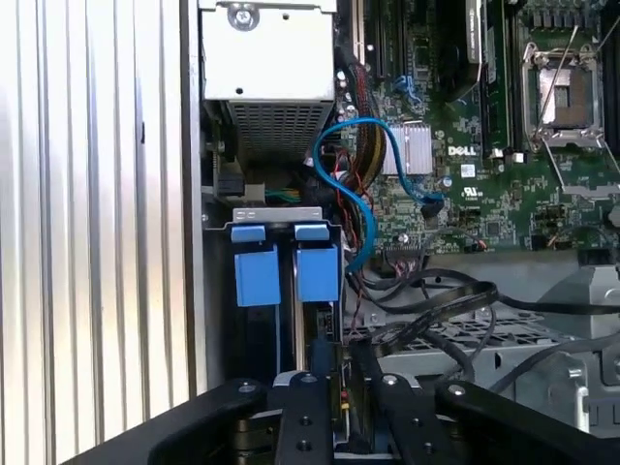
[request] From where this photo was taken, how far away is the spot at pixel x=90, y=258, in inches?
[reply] The depth is 12.8 inches.
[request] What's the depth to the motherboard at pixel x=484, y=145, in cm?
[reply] Roughly 34.1 centimetres.
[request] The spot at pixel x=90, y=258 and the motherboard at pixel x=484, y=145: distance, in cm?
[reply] About 35.8 centimetres.
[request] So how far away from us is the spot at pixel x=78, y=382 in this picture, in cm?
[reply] 32.1 centimetres.
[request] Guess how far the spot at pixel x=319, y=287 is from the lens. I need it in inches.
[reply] It's about 7.5 inches away.
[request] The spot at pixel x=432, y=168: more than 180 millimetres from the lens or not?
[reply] yes
